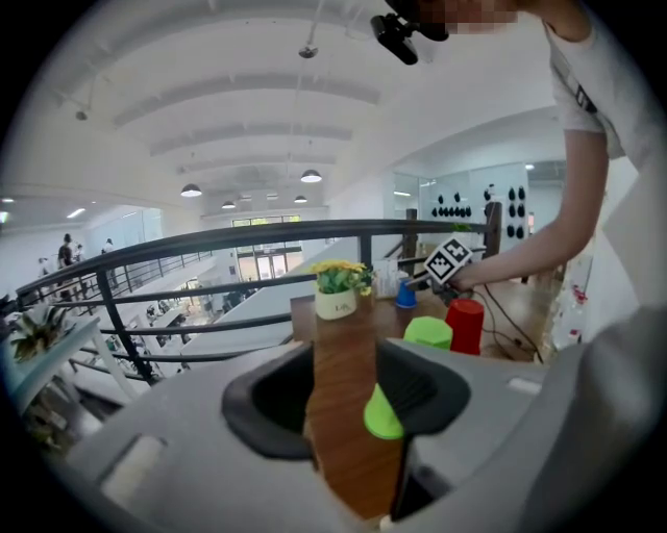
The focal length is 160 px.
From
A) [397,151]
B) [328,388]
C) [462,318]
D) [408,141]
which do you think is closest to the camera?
[462,318]

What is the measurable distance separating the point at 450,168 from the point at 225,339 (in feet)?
15.859

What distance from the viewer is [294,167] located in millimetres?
4465

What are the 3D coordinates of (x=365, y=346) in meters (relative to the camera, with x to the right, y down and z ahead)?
(0.055, 0.185, 0.328)

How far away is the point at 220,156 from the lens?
3140 mm

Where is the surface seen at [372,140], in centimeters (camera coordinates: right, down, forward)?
(68.3, -267.0, 282.5)

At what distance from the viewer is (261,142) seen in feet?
10.343

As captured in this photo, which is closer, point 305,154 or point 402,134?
point 402,134

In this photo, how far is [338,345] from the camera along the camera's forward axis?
334 millimetres

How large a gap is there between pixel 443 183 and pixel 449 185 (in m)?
0.202

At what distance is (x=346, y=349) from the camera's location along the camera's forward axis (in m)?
0.321

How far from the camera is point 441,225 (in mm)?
863

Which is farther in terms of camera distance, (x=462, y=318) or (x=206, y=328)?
(x=206, y=328)

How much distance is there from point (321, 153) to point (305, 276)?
4777mm

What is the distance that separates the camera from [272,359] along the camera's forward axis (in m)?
0.066

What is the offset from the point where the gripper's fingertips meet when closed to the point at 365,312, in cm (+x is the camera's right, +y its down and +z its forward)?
(6.7, 9.7, 35.6)

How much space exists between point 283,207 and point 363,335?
6124 mm

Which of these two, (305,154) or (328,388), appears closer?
(328,388)

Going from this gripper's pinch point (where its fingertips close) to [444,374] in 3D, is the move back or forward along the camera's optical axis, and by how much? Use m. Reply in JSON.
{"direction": "back", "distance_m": 0.065}

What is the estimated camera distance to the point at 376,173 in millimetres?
3126

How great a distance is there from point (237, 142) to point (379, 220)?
4508 millimetres

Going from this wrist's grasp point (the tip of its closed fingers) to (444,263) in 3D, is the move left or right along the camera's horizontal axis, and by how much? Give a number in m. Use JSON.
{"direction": "right", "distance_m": 0.228}

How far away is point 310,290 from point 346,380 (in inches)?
18.90

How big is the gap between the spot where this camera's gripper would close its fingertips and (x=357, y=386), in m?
0.197

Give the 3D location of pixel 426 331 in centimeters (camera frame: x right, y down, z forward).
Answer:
(8.7, 6.9, 14.1)

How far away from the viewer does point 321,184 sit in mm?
5738

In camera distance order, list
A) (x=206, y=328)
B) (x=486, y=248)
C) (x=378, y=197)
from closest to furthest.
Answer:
1. (x=206, y=328)
2. (x=486, y=248)
3. (x=378, y=197)
